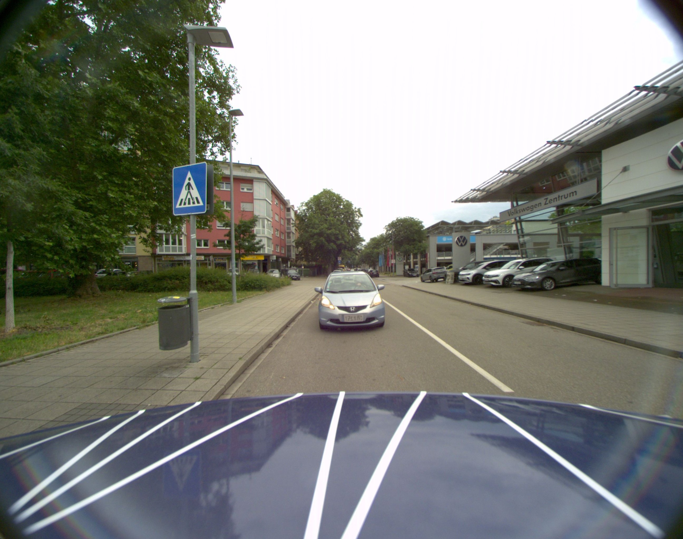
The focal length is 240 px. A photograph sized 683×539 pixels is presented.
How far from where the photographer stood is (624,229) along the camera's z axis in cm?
1010

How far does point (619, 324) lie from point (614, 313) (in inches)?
67.1

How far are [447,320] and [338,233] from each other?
34.3 m

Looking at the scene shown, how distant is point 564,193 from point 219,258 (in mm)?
37504

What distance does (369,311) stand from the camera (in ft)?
19.9

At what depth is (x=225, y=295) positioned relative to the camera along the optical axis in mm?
13857

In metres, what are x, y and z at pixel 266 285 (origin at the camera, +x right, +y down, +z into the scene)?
(-5.21, 0.92, 16.40)

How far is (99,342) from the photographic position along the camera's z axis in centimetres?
514

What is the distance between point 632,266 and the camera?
32.5 ft

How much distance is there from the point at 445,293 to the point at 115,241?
1676cm

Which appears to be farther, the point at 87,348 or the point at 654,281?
the point at 654,281

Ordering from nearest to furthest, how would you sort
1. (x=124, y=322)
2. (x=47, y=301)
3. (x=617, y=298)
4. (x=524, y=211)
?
1. (x=124, y=322)
2. (x=617, y=298)
3. (x=47, y=301)
4. (x=524, y=211)

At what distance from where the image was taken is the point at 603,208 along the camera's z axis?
9291 mm

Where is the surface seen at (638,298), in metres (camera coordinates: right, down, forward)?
(10.91, 0.96, 8.84)

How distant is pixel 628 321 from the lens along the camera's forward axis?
21.2ft

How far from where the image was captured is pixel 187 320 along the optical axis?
764 cm

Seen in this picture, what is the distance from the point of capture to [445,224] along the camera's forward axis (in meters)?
46.1

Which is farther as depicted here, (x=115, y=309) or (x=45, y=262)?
(x=115, y=309)

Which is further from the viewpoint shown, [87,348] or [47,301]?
[47,301]

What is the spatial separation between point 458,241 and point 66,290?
93.2 feet

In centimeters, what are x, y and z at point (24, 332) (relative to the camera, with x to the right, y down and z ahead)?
(-789, 148, 594)

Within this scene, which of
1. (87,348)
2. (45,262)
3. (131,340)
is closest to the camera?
(87,348)

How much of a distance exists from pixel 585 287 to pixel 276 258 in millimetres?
36355
